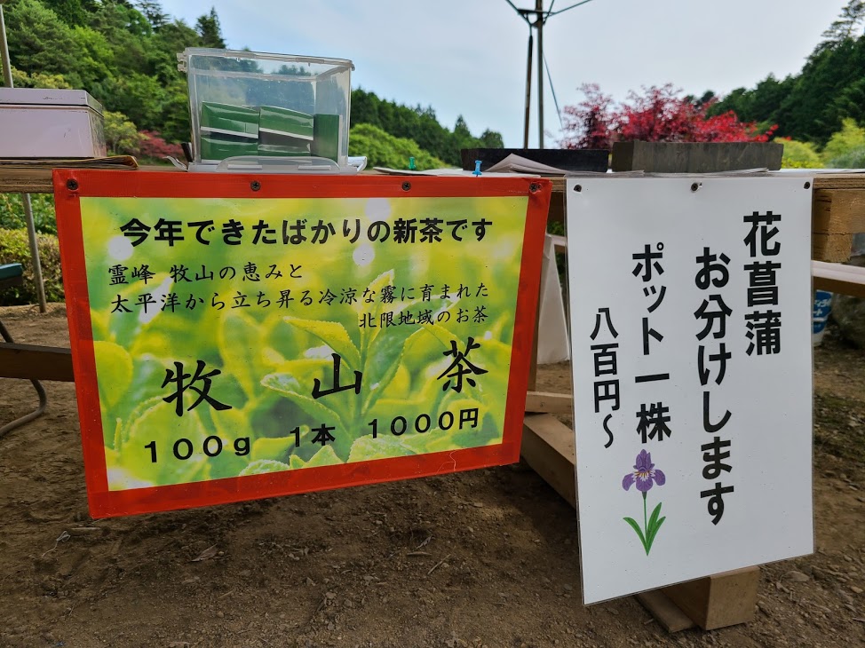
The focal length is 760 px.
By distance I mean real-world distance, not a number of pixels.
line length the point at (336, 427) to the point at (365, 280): 15.1cm.
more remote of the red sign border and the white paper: The white paper.
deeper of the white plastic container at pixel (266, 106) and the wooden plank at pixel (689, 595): The wooden plank.
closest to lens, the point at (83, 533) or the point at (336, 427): The point at (336, 427).
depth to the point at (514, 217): 76.2cm.
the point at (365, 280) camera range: 73.1cm.
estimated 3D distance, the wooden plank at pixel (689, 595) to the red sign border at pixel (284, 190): 64.5cm.
